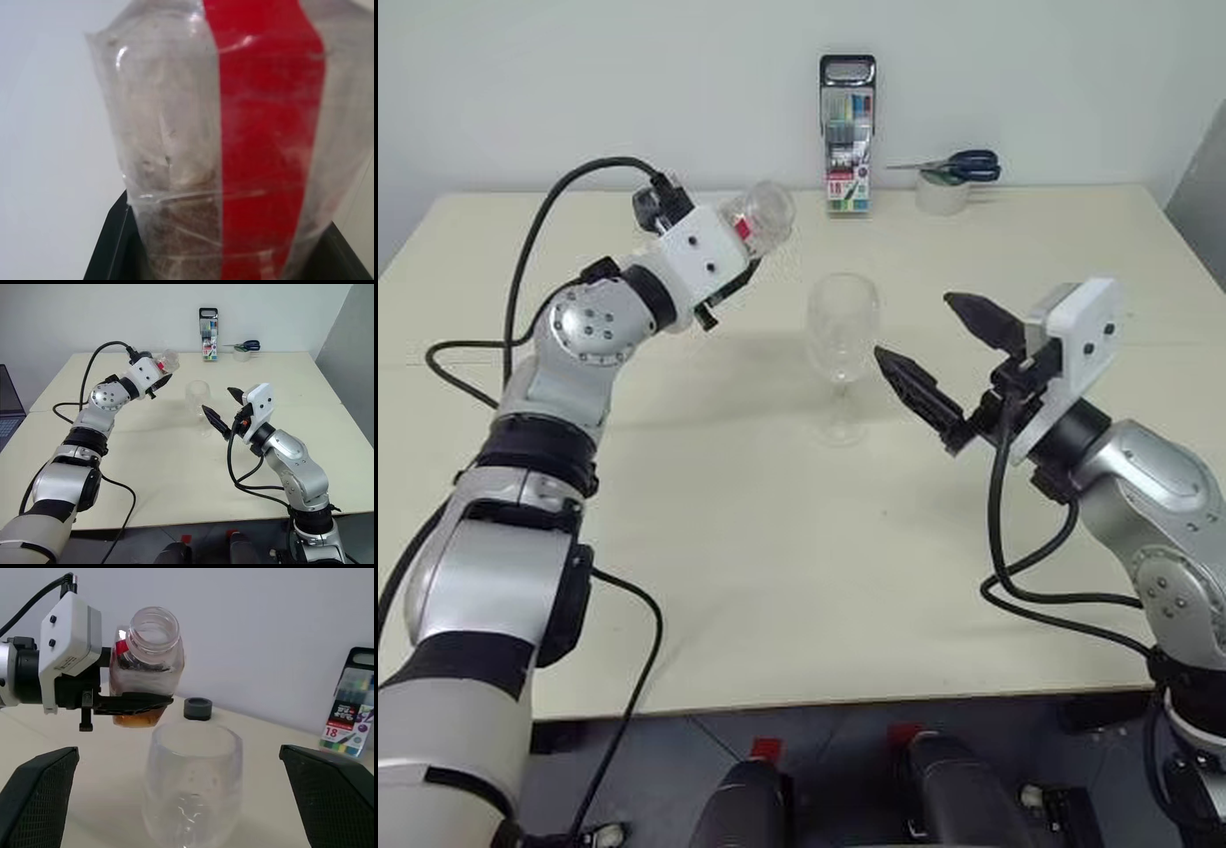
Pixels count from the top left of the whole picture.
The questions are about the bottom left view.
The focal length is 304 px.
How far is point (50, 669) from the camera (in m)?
0.228
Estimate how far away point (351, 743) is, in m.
0.510
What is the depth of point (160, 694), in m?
0.260
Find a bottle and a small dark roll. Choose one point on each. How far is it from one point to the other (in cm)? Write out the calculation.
Bottle: at (142, 658), depth ~ 22.6 cm
Small dark roll: at (198, 708), depth ~ 65.0 cm
Offset in the image plane ~ 11.0 cm
Depth offset = 65.0 - 22.6 = 42.4 cm
Total distance = sqrt(offset in the image plane**2 + depth offset**2) = sqrt(11.0**2 + 42.4**2) = 43.8 cm
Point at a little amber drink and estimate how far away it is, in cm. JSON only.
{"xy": [136, 718], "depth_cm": 28.0}
